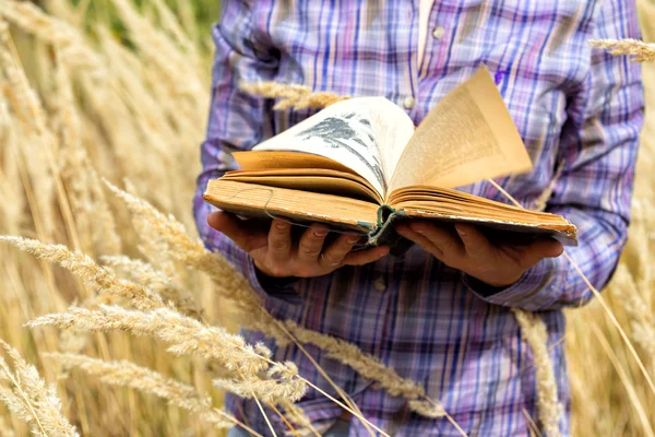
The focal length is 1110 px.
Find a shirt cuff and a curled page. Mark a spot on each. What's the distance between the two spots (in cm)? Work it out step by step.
Shirt cuff: pixel (525, 287), depth: about 99.5 cm
Curled page: pixel (463, 140), depth: about 88.7 cm
Gap in the image plane: about 14.3 cm
Depth gap = 99.5 - 88.7 = 10.8 cm
Distance = sqrt(gap in the image plane^2 + depth gap^2) = sqrt(14.3^2 + 10.8^2) = 17.9 cm
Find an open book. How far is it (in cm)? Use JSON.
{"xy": [388, 168], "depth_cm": 90.4}
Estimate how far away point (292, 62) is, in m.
1.064
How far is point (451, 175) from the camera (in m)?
0.897
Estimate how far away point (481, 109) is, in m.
0.876
